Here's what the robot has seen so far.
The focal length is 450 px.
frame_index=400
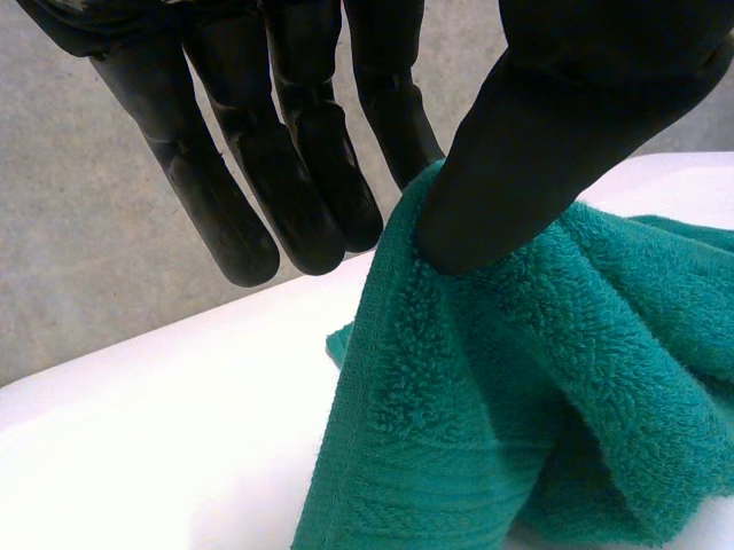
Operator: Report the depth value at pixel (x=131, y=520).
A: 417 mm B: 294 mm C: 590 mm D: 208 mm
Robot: B
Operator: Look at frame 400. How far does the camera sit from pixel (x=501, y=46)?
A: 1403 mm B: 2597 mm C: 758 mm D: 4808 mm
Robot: C
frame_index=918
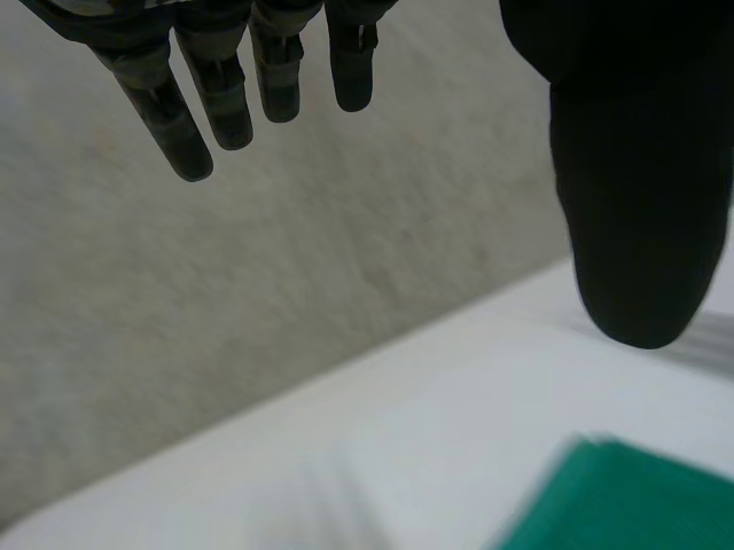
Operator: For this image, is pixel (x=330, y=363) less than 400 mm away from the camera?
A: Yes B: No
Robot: B
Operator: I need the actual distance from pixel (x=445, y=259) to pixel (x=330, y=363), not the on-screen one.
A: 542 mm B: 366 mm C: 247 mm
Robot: C
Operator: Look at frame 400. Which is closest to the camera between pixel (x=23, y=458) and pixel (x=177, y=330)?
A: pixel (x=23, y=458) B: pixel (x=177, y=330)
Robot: A
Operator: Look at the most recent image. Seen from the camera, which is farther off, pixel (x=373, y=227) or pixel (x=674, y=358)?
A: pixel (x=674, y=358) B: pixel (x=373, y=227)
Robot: B
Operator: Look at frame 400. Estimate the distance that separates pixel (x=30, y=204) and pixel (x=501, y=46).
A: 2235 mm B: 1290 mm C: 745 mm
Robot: C
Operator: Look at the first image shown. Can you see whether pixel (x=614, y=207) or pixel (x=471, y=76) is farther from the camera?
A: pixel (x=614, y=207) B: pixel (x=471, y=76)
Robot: B
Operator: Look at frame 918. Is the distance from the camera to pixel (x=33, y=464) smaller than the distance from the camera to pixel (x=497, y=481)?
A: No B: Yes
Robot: A
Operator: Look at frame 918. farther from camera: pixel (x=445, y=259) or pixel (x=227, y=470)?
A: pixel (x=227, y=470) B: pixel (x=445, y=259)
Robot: B
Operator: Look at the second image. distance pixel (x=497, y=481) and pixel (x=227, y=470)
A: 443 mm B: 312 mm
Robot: B
